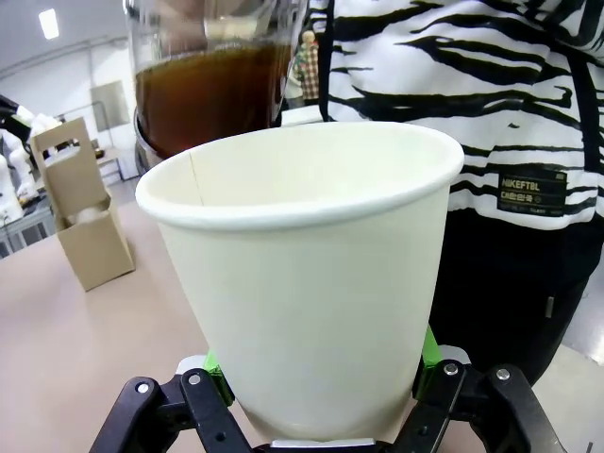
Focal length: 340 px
What's the depth of the point at (49, 68) in this frame?
(A) 2.5 metres
(B) 4.2 metres
(C) 7.1 metres
(D) 12.2 metres
Answer: B
Say the depth of the point at (58, 117).
(A) 2.2 metres
(B) 4.6 metres
(C) 9.5 metres
Answer: B
Measure the point at (115, 87) to the point at (19, 100), straight line.
(A) 0.9 metres
(B) 1.9 metres
Answer: B
What's the range from the camera to the point at (129, 368)?
(A) 0.3 metres
(B) 0.2 metres
(C) 0.1 metres
Answer: A
the depth at the point at (115, 87)?
(A) 3.1 metres
(B) 8.1 metres
(C) 1.9 metres
(D) 5.0 metres
Answer: D
checking depth order, the point at (270, 342) or the point at (19, 100) nearer the camera?
(A) the point at (270, 342)
(B) the point at (19, 100)
Answer: A
Judging from the image, how far is the point at (49, 68) from the point at (58, 117)?
(A) 0.5 metres
(B) 0.9 metres
Answer: B
